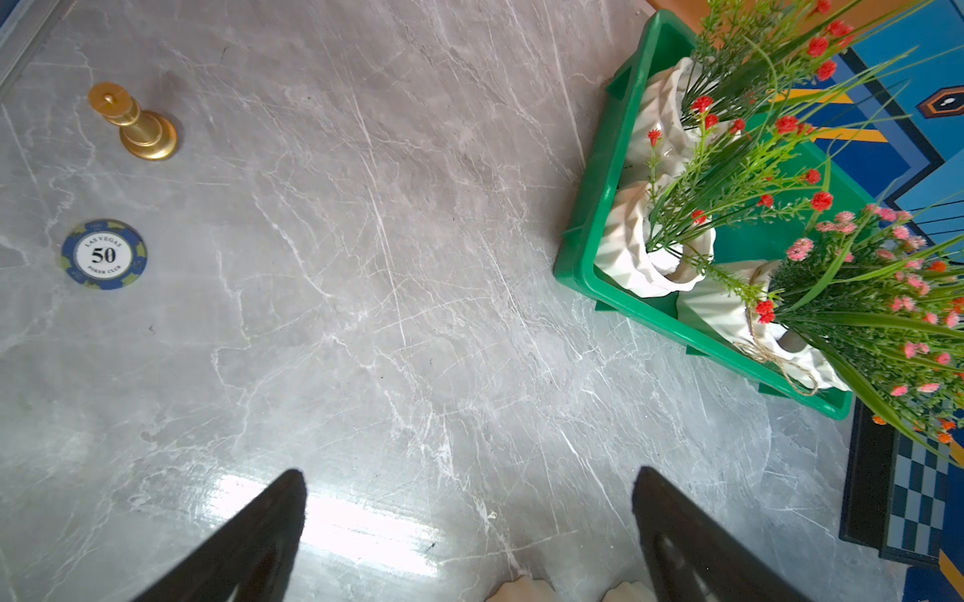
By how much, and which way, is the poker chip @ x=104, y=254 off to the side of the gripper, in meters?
Best guess: 0.228 m to the left.
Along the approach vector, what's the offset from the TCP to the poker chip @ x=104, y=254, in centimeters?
Roughly 13.5 cm ahead of the tips.
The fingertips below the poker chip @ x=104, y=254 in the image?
Yes.
